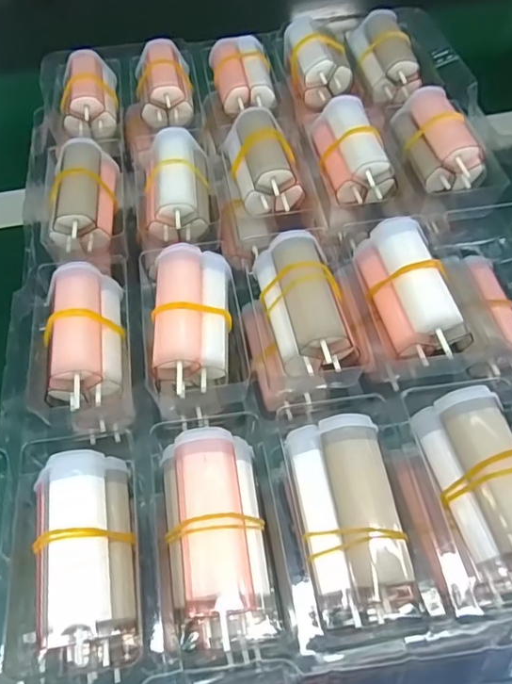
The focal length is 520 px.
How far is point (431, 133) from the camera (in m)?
0.293
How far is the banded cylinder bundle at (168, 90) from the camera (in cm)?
35.9
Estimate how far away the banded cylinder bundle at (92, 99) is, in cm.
35.9
